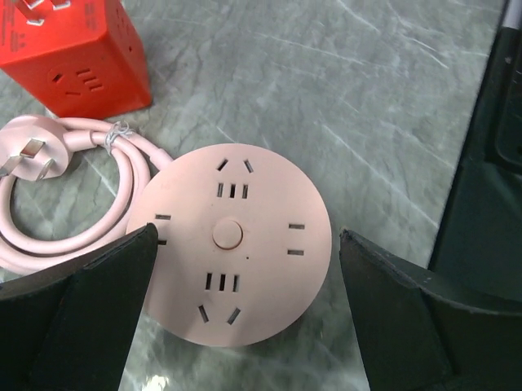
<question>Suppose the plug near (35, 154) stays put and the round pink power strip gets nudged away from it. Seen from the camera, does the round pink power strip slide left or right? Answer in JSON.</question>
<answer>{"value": "right"}</answer>
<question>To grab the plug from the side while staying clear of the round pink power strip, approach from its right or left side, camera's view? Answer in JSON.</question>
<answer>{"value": "left"}</answer>
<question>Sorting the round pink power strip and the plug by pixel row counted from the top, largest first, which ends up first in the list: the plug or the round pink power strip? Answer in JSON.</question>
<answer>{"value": "the round pink power strip"}</answer>
